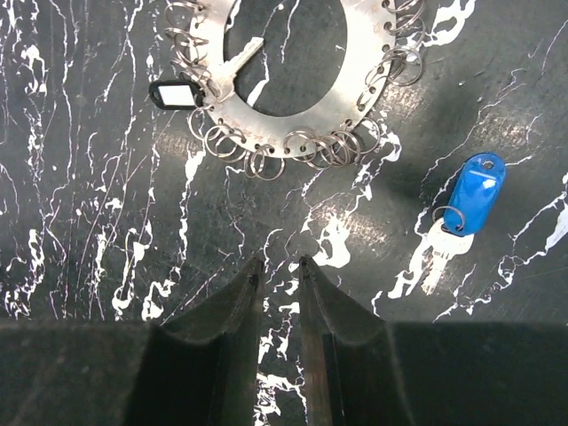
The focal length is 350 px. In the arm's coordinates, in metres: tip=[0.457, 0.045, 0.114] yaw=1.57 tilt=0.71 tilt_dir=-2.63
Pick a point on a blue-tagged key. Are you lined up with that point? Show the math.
Blue-tagged key: pixel (466, 209)
Where the gripper would land if lowered straight down: (339, 211)
Error right in the image ≈ 0.076 m
Error up in the image ≈ 0.011 m
Image right, in the arm's axes = (cos(yaw), sin(yaw)) = (cos(1.57), sin(1.57)) = (0.001, 1.000)
Image up, in the arm's axes = (-sin(yaw), cos(yaw)) = (-1.000, 0.001)
Move = error right × image right + error up × image up = 0.076 × (0.001, 1.000) + 0.011 × (-1.000, 0.001) = (-0.011, 0.076) m
Target = tip + move = (0.457, 0.045) + (-0.011, 0.076) = (0.446, 0.121) m
Length of the move = √((-0.011)² + 0.076²) = 0.077 m
Lined up (within 0.02 m)? 0.077 ≥ 0.02, so no
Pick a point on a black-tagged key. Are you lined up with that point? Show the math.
Black-tagged key: pixel (172, 92)
Where the gripper would land if lowered straight down: (339, 211)
Error right in the image ≈ -0.125 m
Error up in the image ≈ 0.081 m
Image right, in the arm's axes = (cos(yaw), sin(yaw)) = (cos(1.57), sin(1.57)) = (0.001, 1.000)
Image up, in the arm's axes = (-sin(yaw), cos(yaw)) = (-1.000, 0.001)
Move = error right × image right + error up × image up = -0.125 × (0.001, 1.000) + 0.081 × (-1.000, 0.001) = (-0.081, -0.125) m
Target = tip + move = (0.457, 0.045) + (-0.081, -0.125) = (0.376, -0.080) m
Length of the move = √((-0.081)² + (-0.125)²) = 0.149 m
Lined up (within 0.02 m)? 0.149 ≥ 0.02, so no
